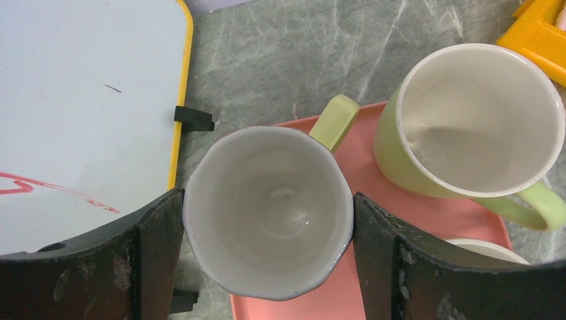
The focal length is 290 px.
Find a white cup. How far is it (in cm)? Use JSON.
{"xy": [267, 207], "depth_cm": 16.3}
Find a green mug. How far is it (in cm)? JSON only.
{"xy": [468, 141], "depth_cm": 20.1}
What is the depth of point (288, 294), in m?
0.12
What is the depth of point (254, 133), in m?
0.14
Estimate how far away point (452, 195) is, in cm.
14.8
